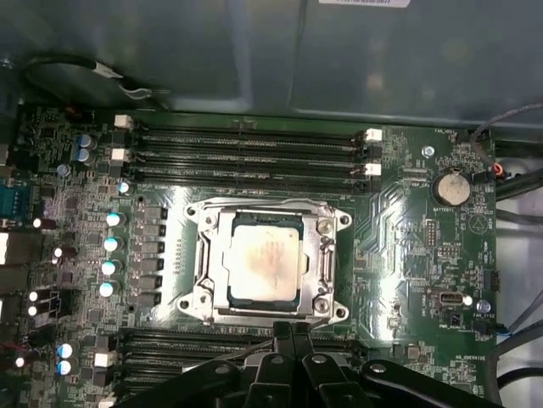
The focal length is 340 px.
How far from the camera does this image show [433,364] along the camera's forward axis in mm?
201

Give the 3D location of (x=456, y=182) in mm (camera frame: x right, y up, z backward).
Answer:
(114, 16, -205)

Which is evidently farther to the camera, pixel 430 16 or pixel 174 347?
pixel 174 347

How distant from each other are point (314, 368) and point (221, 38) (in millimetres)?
130

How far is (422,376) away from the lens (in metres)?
0.10

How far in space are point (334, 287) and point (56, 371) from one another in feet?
0.57

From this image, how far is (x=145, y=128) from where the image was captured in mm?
207

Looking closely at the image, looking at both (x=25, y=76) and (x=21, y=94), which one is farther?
(x=21, y=94)

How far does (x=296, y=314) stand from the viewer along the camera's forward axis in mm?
197

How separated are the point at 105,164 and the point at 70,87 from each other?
0.155 feet

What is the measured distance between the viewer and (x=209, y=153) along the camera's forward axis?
208mm

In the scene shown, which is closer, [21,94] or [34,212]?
[21,94]

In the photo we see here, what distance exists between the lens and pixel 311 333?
202 mm

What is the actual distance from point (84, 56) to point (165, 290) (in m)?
0.13

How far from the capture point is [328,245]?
201 millimetres

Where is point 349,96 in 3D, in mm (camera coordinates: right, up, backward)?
(44, 61, -185)

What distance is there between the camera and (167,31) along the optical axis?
5.41 inches

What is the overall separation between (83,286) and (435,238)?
0.714ft

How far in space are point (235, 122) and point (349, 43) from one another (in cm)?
9.5

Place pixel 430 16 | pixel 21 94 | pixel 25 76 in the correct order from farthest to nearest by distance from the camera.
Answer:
pixel 21 94 > pixel 25 76 > pixel 430 16

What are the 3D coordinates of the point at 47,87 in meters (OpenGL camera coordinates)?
(-0.122, 0.066, -0.183)

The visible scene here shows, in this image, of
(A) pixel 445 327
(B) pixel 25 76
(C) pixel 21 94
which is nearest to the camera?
(B) pixel 25 76

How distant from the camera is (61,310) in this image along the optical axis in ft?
0.63
